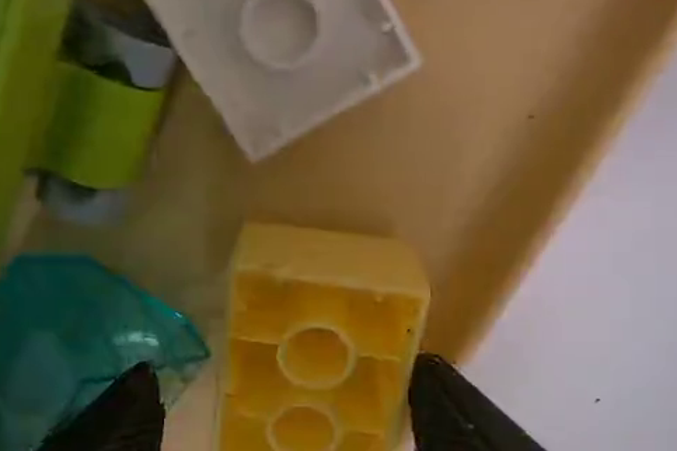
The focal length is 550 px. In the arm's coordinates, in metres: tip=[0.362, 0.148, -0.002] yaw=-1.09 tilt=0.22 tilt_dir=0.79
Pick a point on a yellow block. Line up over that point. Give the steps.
Yellow block: pixel (317, 397)
Going straight down, the gripper lands at: (288, 388)
Error right in the picture ~ 0.005 m
Error up in the picture ~ -0.001 m
Picture right, in the arm's axes = (cos(yaw), sin(yaw)) = (cos(-1.09), sin(-1.09)) = (0.462, -0.887)
Picture up, in the arm's axes = (-sin(yaw), cos(yaw)) = (0.887, 0.462)
Move = error right * picture right + error up * picture up = 0.005 * (0.462, -0.887) + (-0.001) * (0.887, 0.462) = (0.001, -0.005) m
New position = tip + move = (0.362, 0.148) + (0.001, -0.005) = (0.363, 0.143) m
Distance to move = sqrt(0.001**2 + (-0.005)**2) = 0.005 m
Lined up before moving (within 0.02 m)? 0.005 < 0.02, so yes
